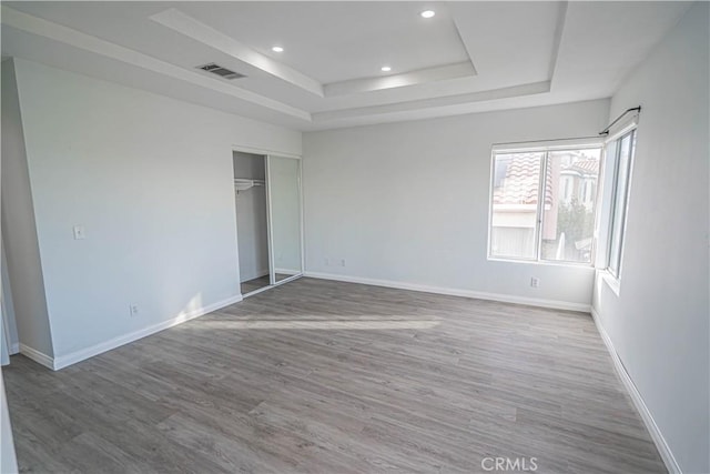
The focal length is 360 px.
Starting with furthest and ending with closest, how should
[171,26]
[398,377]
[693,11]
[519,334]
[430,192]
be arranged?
1. [430,192]
2. [519,334]
3. [398,377]
4. [171,26]
5. [693,11]

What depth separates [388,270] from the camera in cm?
559

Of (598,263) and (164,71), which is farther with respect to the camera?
(598,263)

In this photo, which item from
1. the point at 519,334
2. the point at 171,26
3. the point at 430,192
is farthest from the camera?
the point at 430,192

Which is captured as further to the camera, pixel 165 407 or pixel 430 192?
pixel 430 192

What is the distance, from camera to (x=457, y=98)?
4.12 meters

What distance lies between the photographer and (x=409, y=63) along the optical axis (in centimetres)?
355

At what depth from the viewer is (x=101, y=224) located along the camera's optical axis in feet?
10.9

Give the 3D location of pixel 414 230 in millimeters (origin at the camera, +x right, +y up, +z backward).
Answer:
(882, 99, -5281)

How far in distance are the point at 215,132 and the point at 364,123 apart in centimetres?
209

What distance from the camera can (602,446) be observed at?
214cm

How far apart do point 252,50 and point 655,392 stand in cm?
393

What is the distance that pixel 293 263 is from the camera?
621 cm

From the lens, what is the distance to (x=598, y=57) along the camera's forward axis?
9.27 ft

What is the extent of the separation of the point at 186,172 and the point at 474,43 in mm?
3237

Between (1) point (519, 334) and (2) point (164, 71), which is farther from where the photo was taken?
(1) point (519, 334)

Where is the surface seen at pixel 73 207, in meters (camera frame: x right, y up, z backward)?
(-2.46, 0.26, -3.11)

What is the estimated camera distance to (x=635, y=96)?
9.94 feet

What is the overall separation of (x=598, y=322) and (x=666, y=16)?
2.94 metres

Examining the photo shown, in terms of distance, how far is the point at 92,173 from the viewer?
321cm

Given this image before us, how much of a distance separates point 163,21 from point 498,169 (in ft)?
13.2

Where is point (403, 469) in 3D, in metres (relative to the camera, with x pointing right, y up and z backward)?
(0.27, -1.30, -2.00)

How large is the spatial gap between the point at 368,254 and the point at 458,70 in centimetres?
301
